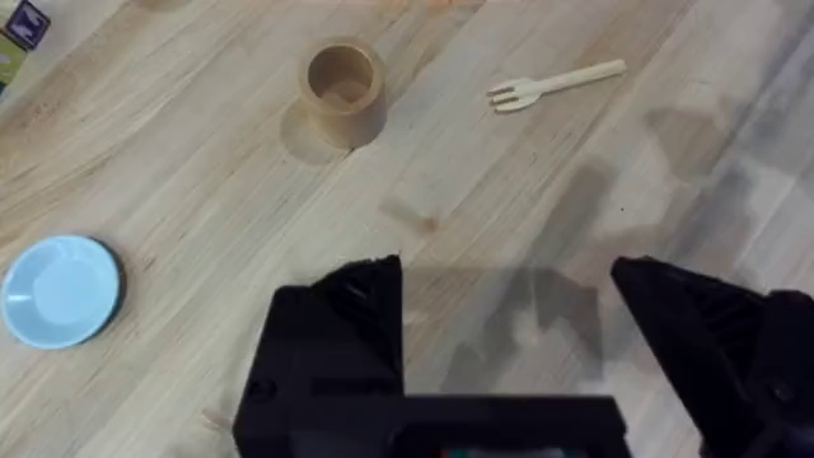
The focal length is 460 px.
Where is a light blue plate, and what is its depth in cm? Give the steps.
Pixel: (59, 290)
Edge pixels: (62, 235), (62, 347)
Size in pixels = 347 - 235 = 112 px
Physical size: about 7.8 cm
Distance = focal length * physical size / size in pixels = 460 * 7.8 / 112 = 32.0 cm
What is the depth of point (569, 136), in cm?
36.5
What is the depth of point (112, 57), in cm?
37.4
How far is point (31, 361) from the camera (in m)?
0.323
